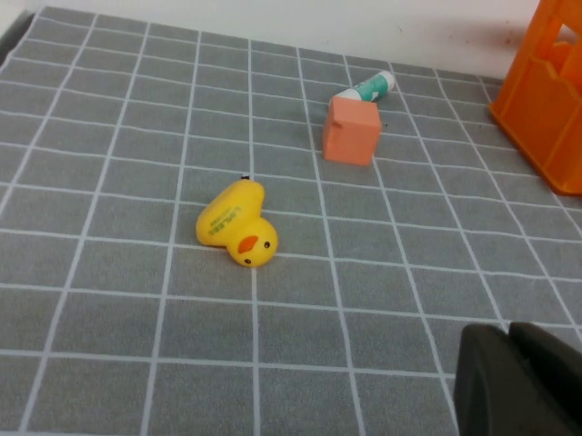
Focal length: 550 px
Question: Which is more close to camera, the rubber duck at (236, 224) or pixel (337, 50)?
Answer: the rubber duck at (236, 224)

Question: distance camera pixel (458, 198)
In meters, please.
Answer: approximately 0.43 meters

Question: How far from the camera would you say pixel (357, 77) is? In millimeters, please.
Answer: approximately 554 millimeters

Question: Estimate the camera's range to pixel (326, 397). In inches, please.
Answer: approximately 11 inches

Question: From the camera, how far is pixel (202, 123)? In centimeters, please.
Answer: approximately 44 centimeters

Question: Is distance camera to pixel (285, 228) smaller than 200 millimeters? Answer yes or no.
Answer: no

